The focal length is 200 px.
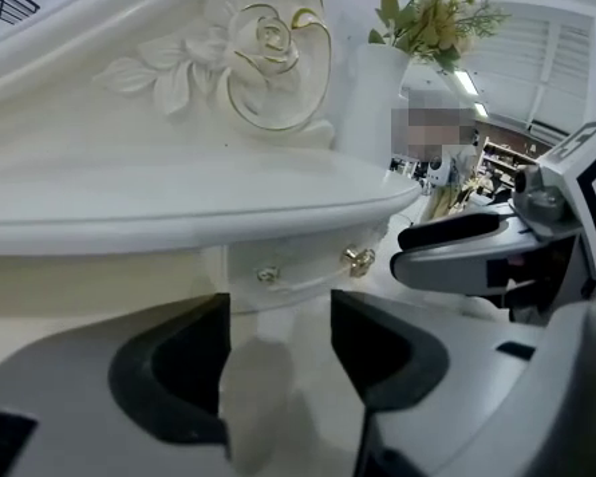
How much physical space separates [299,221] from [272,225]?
1.3cm

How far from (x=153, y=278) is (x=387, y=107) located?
1.045ft

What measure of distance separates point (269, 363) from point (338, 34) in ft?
1.190

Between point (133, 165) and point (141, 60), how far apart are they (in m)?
0.086

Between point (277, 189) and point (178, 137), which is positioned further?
point (178, 137)

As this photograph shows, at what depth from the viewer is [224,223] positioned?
0.070m

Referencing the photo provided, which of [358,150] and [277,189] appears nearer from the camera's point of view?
[277,189]

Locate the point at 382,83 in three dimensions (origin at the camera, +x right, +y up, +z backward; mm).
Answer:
(111, 186, -196)

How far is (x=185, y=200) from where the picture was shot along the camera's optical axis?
0.071 meters

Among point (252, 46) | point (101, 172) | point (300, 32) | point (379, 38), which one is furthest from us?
point (379, 38)

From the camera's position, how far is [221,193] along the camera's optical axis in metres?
0.082

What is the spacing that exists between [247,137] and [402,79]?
8.65 inches

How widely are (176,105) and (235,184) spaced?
0.104 meters

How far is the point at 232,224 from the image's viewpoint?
0.234 feet

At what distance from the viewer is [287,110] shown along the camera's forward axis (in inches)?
6.95

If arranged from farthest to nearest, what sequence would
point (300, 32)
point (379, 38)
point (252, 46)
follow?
point (379, 38) > point (300, 32) > point (252, 46)

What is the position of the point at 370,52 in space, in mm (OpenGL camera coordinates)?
(96, 220, -177)

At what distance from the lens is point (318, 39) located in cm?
14.3

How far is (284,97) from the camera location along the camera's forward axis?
168 millimetres

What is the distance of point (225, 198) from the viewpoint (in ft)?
0.258

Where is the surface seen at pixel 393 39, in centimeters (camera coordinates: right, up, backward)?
(12.9, 24.0, -16.7)

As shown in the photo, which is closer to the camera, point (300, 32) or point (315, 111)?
point (300, 32)

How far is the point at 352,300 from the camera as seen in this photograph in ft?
0.282
